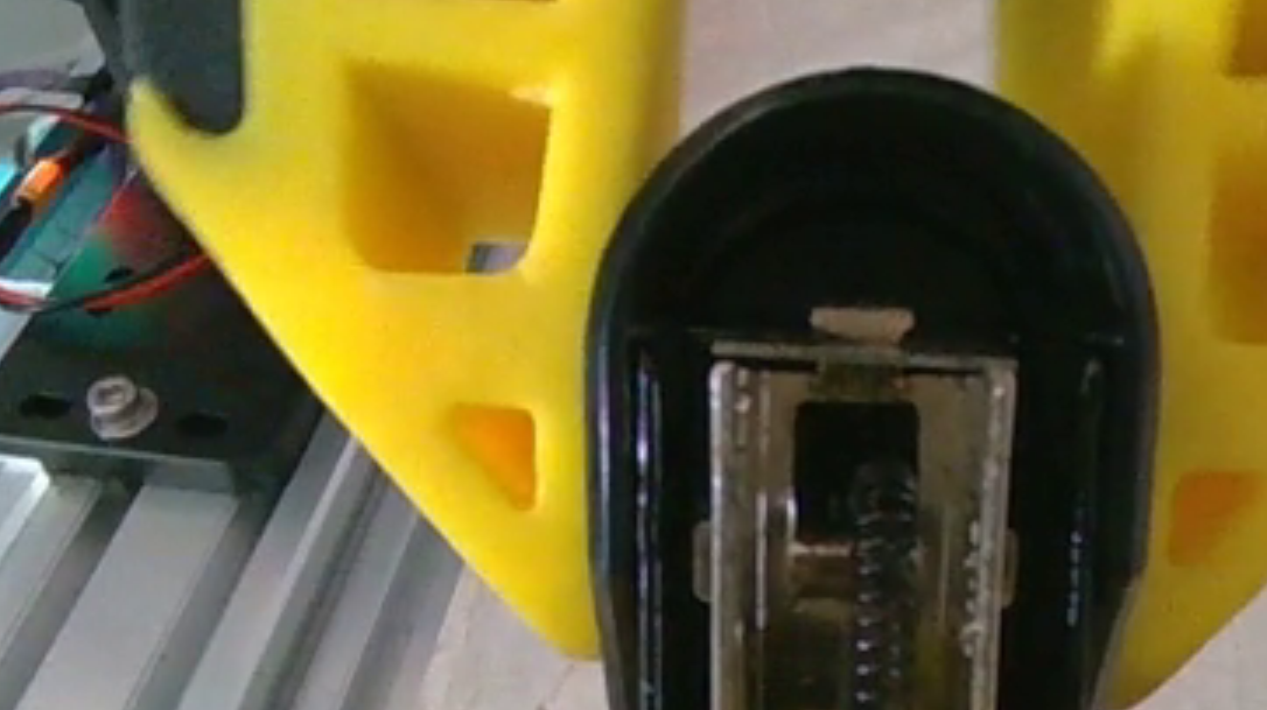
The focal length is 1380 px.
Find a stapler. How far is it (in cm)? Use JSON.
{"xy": [866, 281], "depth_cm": 6.8}
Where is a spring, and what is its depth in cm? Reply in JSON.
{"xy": [873, 683], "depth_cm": 6.6}
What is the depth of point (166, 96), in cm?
6.8
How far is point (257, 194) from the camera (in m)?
0.069
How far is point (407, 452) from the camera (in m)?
0.074
